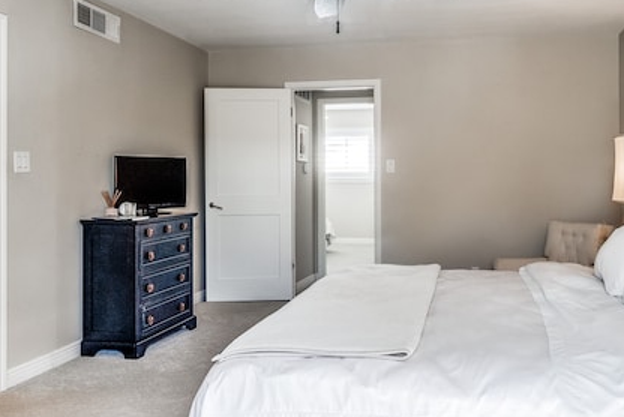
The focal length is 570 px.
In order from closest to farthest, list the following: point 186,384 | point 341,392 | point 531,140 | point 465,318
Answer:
point 341,392 → point 465,318 → point 186,384 → point 531,140

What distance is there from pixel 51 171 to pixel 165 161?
100 cm

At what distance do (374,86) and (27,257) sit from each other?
10.7ft

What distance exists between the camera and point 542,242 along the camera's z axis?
5.05 meters

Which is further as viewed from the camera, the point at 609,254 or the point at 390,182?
the point at 390,182

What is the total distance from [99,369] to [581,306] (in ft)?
9.39

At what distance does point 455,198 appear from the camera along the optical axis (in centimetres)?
524

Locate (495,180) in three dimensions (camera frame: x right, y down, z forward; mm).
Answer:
(1699, -257, 5135)

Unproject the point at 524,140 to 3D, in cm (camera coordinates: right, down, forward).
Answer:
(194, -62, 506)

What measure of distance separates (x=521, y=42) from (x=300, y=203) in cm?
267

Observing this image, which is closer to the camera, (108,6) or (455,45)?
(108,6)

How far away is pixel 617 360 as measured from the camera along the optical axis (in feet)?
5.43

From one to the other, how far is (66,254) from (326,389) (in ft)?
8.77

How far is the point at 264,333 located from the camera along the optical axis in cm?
210

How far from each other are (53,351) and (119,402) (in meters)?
0.91

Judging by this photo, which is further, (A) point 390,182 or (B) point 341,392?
(A) point 390,182

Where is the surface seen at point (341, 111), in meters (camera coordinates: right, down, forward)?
(0.54, -1.74, 10.16)

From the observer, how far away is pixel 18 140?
11.4 ft

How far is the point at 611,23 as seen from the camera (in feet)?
14.8

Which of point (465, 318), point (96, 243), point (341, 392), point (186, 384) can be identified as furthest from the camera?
point (96, 243)

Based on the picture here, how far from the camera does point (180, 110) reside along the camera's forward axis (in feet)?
17.3

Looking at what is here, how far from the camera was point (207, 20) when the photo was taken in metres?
4.65

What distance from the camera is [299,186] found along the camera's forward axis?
5.89 meters
